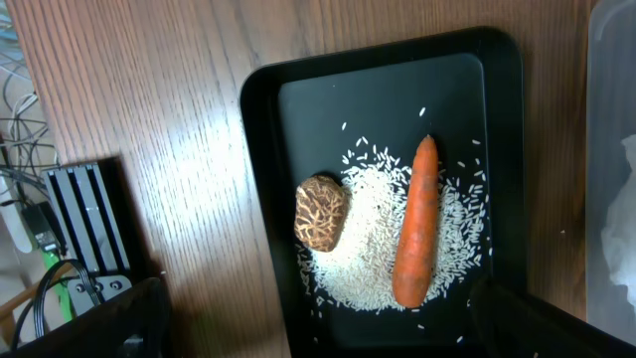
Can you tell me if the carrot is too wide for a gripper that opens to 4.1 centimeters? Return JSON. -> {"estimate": false}
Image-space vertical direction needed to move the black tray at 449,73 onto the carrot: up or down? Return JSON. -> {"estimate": "down"}
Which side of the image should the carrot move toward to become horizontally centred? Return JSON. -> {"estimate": "left"}
